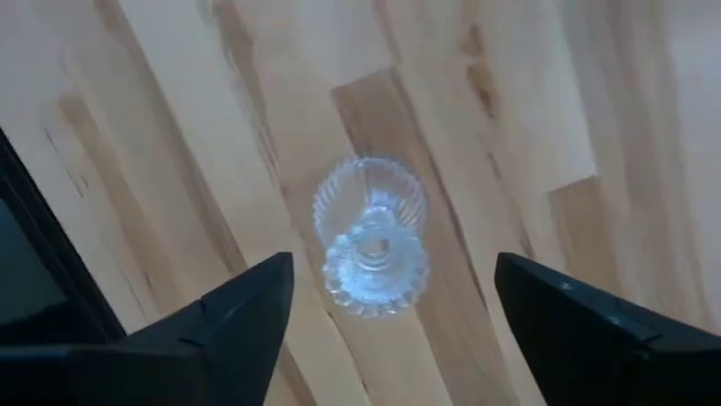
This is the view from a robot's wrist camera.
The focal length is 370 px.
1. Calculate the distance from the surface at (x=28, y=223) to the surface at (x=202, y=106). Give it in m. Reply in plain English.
A string stretched from the surface at (x=28, y=223) to the surface at (x=202, y=106) would measure 0.127 meters.
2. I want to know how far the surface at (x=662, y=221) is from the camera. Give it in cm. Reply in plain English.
The z-distance from the camera to the surface at (x=662, y=221) is 22.7 centimeters.
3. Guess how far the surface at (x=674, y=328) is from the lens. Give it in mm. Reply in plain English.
The z-distance from the camera to the surface at (x=674, y=328) is 62 millimeters.
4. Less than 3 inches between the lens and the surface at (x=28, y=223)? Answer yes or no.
No.
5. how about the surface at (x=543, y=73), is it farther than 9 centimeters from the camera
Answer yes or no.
Yes.
